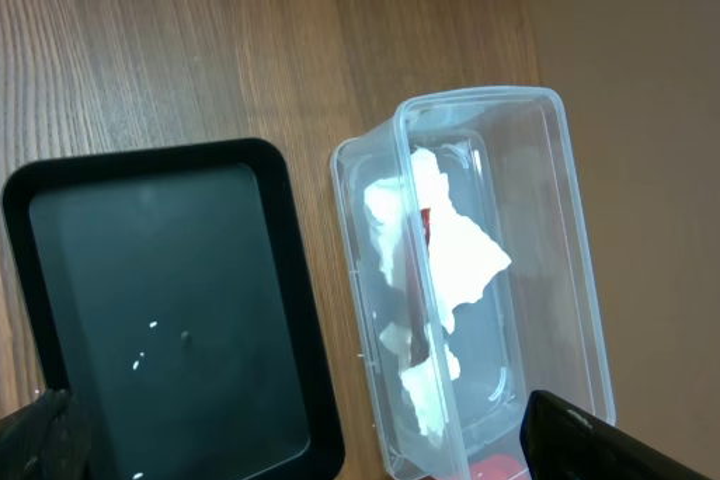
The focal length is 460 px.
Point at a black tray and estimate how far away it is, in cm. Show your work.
Position in the image: (153, 232)
Endpoints: (39, 357), (311, 300)
Span in pixels = √((311 - 39)² + (357 - 300)²) = 278 px
True span ≈ 19.8 cm
Distance = focal length × true span / span in pixels = 460 × 19.8 / 278 = 32.8 cm
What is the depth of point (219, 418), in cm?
35.5
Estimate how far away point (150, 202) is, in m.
0.339
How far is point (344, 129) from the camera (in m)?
0.419
